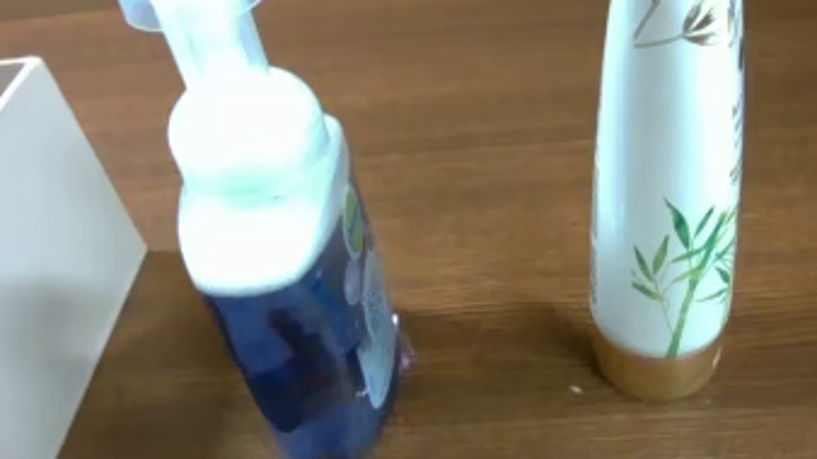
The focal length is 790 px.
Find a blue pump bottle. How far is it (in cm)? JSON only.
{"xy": [291, 262], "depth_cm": 21.3}
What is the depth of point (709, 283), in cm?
24.3
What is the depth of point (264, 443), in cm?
28.6
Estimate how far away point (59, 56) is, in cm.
53.7
